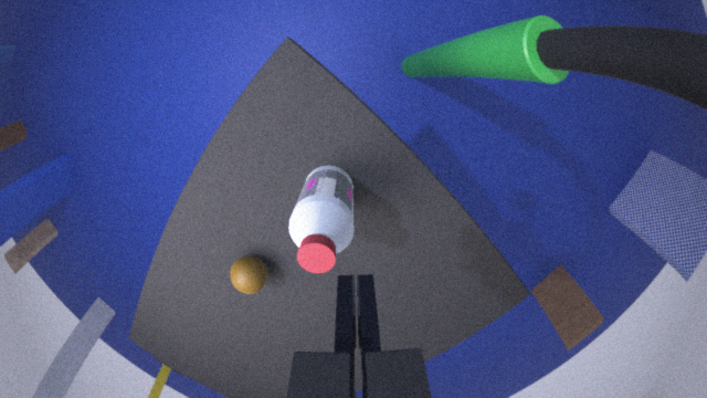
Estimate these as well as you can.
[request] How much more must the gripper move forward for its fingers to be level with the ball?
A: 30 centimeters
B: 17 centimeters
C: 53 centimeters
D: 9 centimeters
[reply] B
[request] How much more must the gripper move forward for its fingers to be level with the bottle?
A: 18 centimeters
B: 11 centimeters
C: 6 centimeters
D: 31 centimeters
[reply] B
[request] How much more must the gripper move forward for its fingers to be level with point 438,325?
A: 32 centimeters
B: 21 centimeters
C: 15 centimeters
[reply] B
[request] How much more must the gripper move forward for its fingers to be level with point 229,137?
A: 10 centimeters
B: 21 centimeters
[reply] B
[request] How much more must the gripper move forward for its fingers to be level with point 322,258?
A: 13 centimeters
B: 5 centimeters
C: 8 centimeters
[reply] C
[request] Is the ball leftward or rightward of the gripper?
A: left
B: right
[reply] A
[request] Relative to the gripper, is the bottle on the left?
A: No
B: Yes
[reply] B
[request] Sideways, where's point 229,137 compared to the fingertips?
A: left 15 centimeters
B: right 15 centimeters
[reply] A
